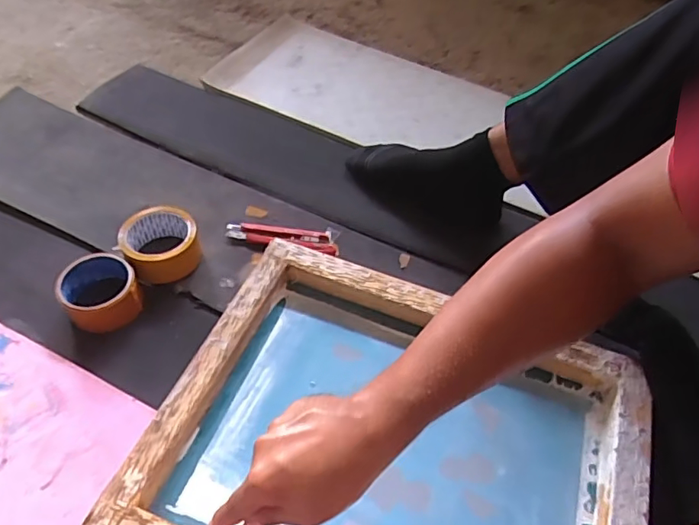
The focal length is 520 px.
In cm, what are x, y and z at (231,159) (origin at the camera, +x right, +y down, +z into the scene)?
(-19.0, -16.7, 83.1)

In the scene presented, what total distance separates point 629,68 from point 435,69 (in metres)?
0.547

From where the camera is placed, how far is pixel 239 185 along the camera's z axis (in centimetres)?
77.3

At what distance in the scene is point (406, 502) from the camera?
508 mm

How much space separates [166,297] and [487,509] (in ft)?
1.444

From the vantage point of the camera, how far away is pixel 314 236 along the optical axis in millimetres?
696

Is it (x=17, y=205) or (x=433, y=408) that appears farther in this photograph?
(x=17, y=205)

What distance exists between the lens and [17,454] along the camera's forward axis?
519 millimetres

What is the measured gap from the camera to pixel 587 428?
0.565m

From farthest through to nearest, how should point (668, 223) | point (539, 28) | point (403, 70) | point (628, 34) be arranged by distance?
point (539, 28) → point (403, 70) → point (628, 34) → point (668, 223)

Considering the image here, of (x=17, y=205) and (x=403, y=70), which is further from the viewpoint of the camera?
(x=403, y=70)

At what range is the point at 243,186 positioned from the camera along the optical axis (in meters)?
0.770

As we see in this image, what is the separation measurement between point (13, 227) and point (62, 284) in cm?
15.6

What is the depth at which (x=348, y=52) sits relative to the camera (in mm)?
1014

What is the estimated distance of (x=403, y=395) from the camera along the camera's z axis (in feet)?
1.247

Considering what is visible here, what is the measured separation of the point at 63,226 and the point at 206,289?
0.749ft

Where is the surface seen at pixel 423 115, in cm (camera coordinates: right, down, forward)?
(13.1, -25.9, 91.0)

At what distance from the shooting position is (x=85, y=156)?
82.9 centimetres

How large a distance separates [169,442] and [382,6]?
1025mm

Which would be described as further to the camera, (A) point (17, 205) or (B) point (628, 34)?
(A) point (17, 205)

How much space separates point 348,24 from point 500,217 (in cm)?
62.5

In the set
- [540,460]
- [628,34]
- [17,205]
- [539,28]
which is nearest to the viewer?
[628,34]

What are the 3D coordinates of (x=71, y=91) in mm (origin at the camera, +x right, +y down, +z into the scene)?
(-496, -304, 919)
